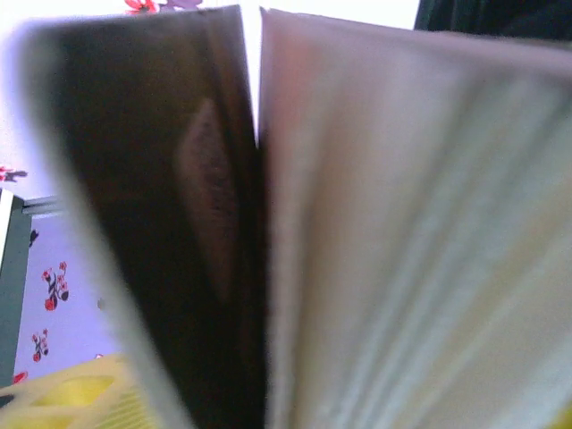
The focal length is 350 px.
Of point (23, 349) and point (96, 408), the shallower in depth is point (96, 408).
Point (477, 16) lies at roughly 9.6 inches from the camera.
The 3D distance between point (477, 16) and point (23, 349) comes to 25.8 inches.
